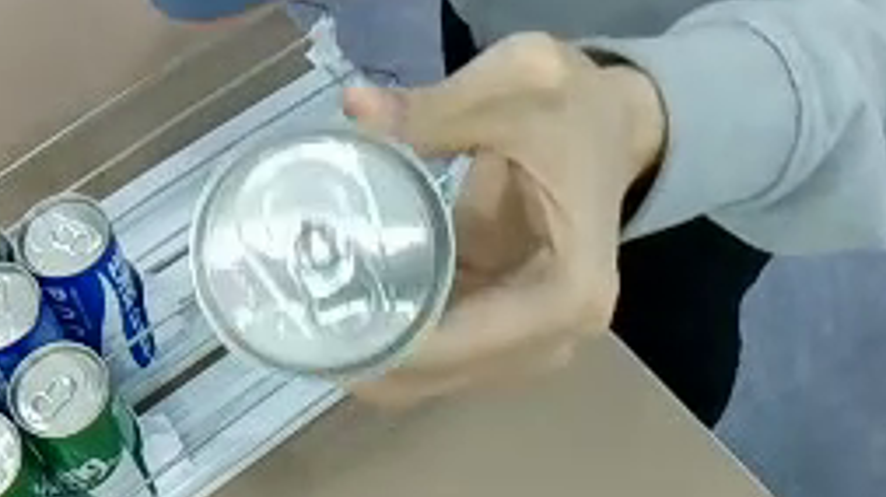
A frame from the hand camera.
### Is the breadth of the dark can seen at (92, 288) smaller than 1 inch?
no

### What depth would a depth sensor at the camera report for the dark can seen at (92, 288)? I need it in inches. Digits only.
25.2

